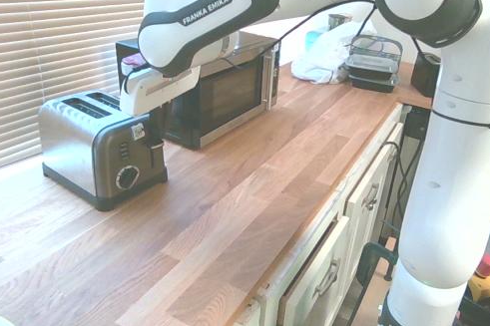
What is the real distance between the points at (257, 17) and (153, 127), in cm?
42.2
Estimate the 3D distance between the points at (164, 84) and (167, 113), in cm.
8.4
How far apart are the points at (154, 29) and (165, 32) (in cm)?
2.0
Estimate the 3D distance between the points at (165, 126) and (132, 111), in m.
0.134
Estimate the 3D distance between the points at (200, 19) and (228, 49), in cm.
13.6
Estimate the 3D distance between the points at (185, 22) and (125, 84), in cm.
20.5
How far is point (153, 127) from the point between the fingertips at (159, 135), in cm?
2.8
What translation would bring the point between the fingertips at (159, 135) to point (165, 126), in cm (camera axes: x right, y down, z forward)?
1.8, -1.9, -1.4
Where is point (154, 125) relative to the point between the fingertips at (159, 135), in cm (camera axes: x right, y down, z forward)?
-0.1, -2.1, -2.8
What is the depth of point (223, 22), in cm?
55.1
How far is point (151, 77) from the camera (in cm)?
72.6
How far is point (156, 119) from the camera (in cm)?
82.4
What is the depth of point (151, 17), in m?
0.594
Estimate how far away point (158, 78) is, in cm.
74.3
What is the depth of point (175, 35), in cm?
57.9
